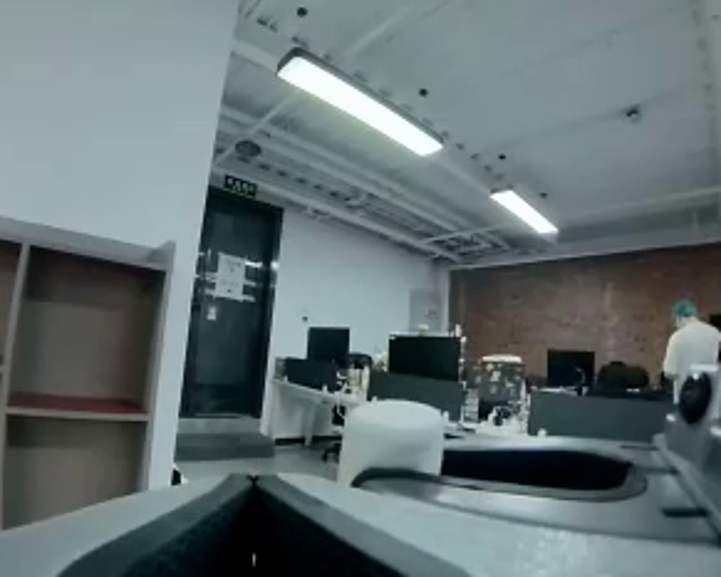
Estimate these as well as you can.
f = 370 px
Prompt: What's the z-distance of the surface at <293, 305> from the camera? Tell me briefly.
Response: 4.14 metres from the camera.

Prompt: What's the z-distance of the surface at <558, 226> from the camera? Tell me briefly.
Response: 4.87 metres from the camera.

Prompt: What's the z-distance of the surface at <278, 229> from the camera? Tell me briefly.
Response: 4.05 metres from the camera.

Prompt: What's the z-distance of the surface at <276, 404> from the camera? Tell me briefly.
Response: 3.94 metres from the camera.

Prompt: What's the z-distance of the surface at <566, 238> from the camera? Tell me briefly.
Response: 5.04 metres from the camera.

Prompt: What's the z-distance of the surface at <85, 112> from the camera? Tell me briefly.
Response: 0.60 metres from the camera.

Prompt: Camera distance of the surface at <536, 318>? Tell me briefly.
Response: 5.20 metres, roughly.

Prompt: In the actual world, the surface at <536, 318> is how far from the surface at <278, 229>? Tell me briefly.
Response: 3.68 metres

